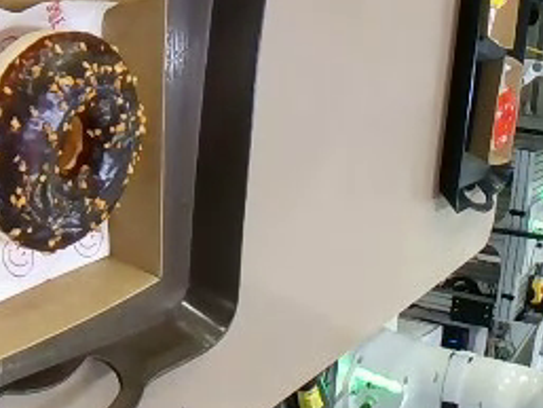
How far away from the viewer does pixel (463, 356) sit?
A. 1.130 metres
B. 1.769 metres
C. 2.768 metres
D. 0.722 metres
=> A
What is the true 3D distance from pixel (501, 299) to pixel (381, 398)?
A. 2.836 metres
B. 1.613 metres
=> B
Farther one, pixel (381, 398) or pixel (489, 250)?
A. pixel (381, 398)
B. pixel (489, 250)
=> B
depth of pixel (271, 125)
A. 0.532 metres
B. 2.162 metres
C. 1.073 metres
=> A
